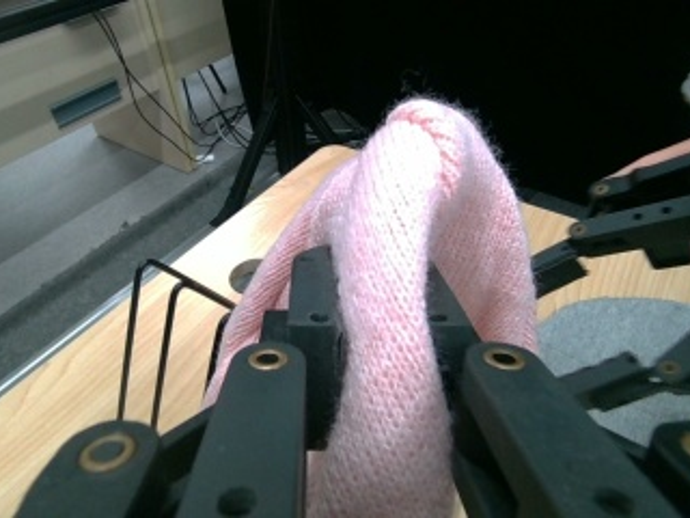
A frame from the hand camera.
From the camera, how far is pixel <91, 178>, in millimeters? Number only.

1630

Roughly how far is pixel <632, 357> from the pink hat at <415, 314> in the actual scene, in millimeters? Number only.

151

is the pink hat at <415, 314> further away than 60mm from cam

yep

